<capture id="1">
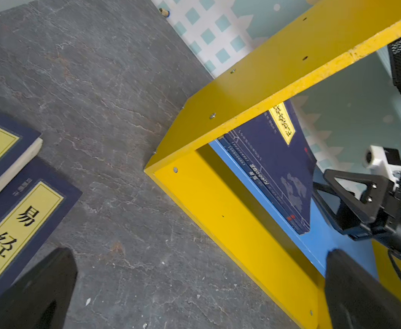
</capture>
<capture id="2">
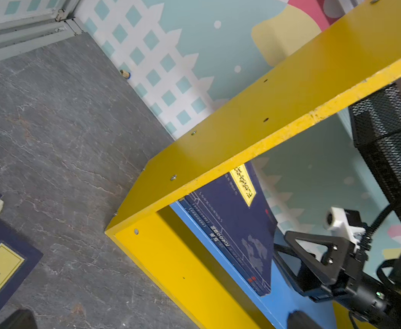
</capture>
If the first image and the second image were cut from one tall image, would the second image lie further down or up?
up
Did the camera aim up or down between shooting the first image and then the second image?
up
